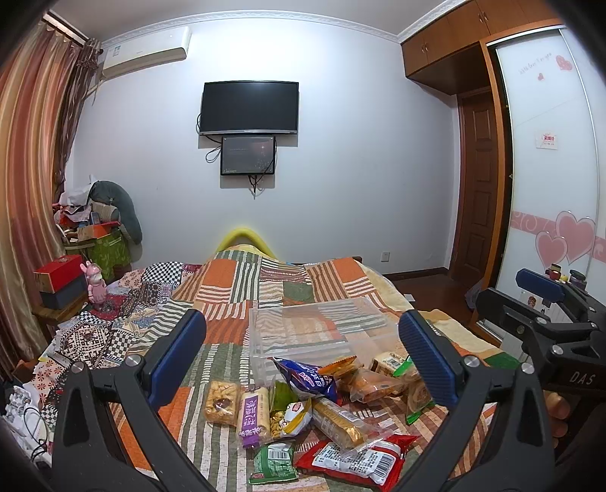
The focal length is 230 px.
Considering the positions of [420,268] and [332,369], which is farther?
[420,268]

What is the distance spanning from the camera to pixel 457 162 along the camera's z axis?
6.512ft

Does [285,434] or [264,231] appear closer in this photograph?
[285,434]

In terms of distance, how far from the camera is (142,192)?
1484mm

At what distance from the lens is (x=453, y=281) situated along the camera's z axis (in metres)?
2.113

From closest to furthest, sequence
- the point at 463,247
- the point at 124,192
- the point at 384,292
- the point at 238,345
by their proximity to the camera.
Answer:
the point at 238,345
the point at 384,292
the point at 124,192
the point at 463,247

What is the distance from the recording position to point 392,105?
5.673ft

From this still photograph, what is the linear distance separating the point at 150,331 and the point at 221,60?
75.99 inches

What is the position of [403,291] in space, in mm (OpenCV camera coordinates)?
(905, 424, 1960)

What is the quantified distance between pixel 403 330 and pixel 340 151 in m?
1.847

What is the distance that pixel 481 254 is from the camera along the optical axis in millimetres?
1762

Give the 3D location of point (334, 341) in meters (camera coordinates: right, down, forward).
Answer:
(0.064, 0.202, 0.458)

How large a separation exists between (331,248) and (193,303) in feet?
4.624

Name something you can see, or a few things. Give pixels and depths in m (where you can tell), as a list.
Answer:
- purple bar [253,416]: 0.239 m
- red box [59,269]
- television [250,108]: 1.463 m
- clear plastic box [318,333]
- blue bag [309,379]: 0.258 m
- patchwork bedspread [242,280]: 0.856 m

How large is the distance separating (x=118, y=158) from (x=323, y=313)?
1.955 m

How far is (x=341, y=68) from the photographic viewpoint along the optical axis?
5.104ft

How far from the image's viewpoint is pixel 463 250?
2.016 meters

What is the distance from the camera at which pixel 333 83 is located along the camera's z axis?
5.197 feet
